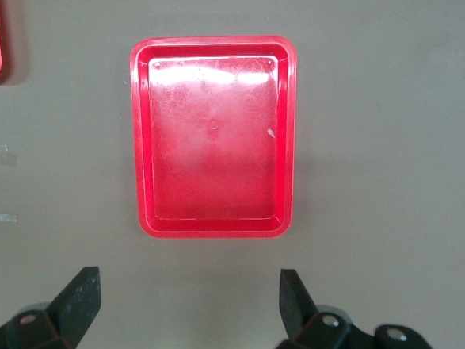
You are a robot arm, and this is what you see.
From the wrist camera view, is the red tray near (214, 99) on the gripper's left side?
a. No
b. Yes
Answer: a.
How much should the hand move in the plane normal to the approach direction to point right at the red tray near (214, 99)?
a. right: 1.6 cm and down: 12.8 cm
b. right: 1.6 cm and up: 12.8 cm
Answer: b.
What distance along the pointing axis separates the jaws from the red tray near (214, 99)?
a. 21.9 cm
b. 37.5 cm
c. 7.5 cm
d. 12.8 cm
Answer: b.
